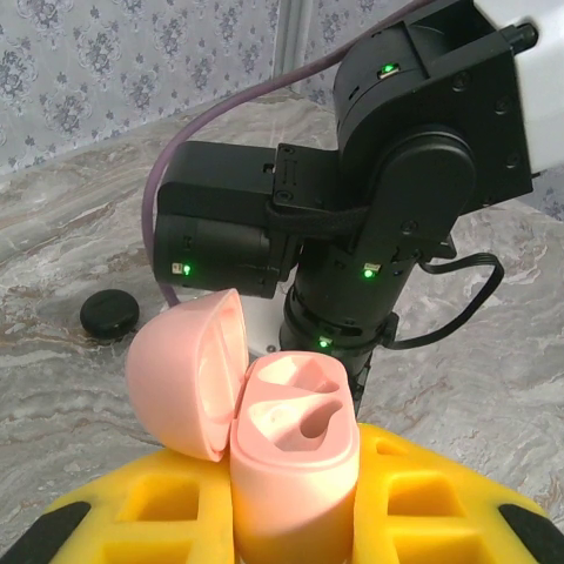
**Question:** After rotating the image 360 degrees, is the moulded wells on the left or right of the lid?
[1] right [2] left
**Answer:** 1

**Question:** If the camera fired its flash, would the moulded wells catch more of that light than the black disc?
[1] yes [2] no
**Answer:** 1

**Question:** Stretching a string straight from the camera to each, which of the lid or the black disc needs more string?
[1] the black disc [2] the lid
**Answer:** 1

**Question:** Sliding the black disc away from the moulded wells? Push it right or left, as the camera sees it?
[1] left [2] right
**Answer:** 1

**Question:** Which image direction, right or left, takes a centred tool toward the lid?
[1] right [2] left
**Answer:** 2

